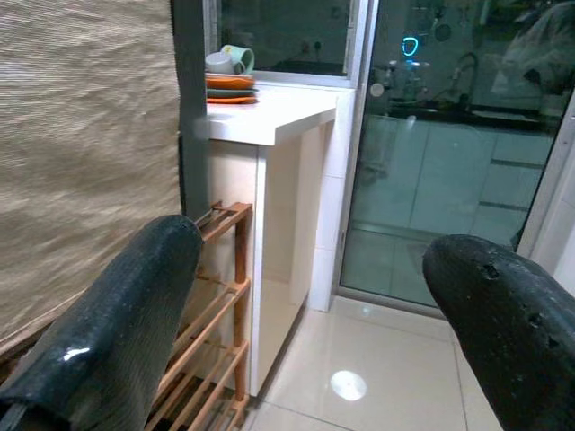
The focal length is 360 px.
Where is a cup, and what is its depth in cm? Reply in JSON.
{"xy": [243, 56], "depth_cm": 101.1}
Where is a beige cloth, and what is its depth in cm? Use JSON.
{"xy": [88, 85], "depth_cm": 33.1}
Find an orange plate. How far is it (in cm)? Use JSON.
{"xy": [250, 99], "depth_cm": 101.7}
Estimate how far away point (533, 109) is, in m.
1.04
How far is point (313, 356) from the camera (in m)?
1.13
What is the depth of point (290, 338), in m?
1.19
